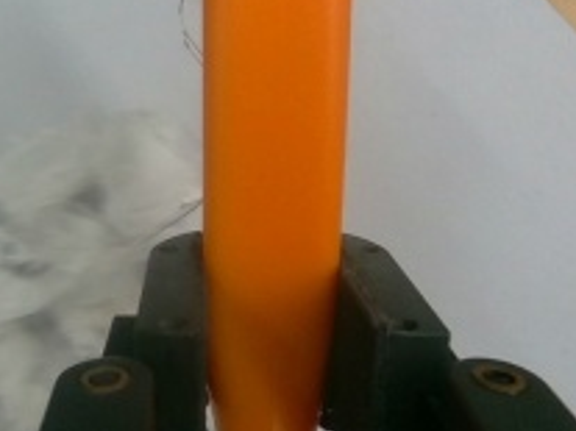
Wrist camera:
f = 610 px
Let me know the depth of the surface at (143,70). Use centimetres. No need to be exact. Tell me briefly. Maybe 27 cm.
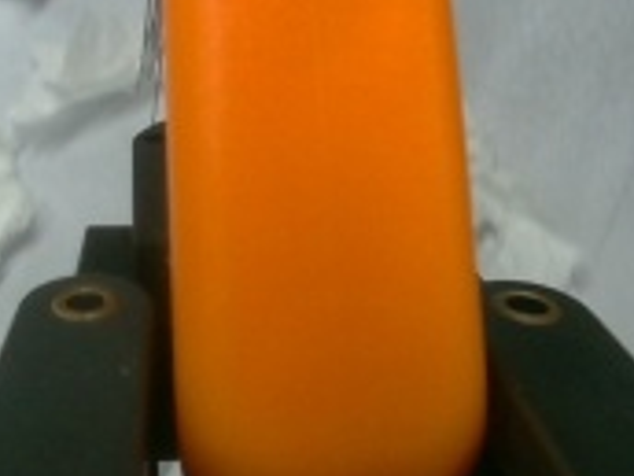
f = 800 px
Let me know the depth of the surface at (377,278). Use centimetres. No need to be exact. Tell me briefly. Maybe 7 cm.
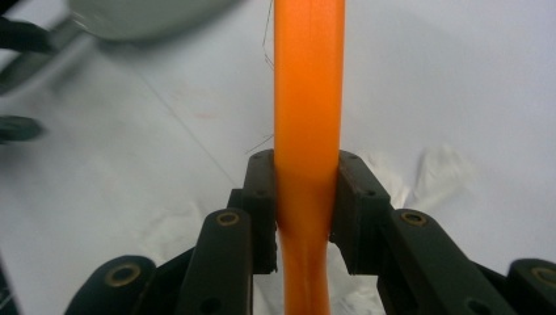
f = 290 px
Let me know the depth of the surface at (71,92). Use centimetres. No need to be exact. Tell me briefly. Maybe 29 cm.
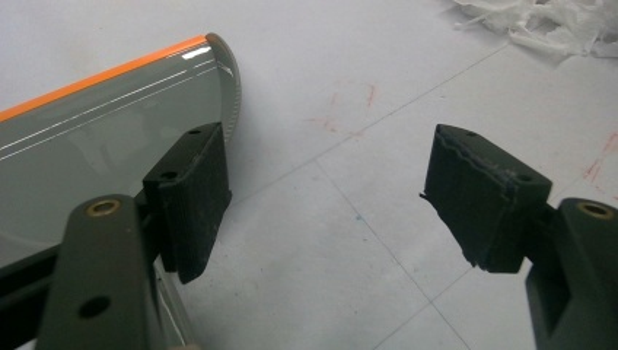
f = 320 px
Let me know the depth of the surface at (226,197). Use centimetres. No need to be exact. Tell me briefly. Maybe 11 cm.
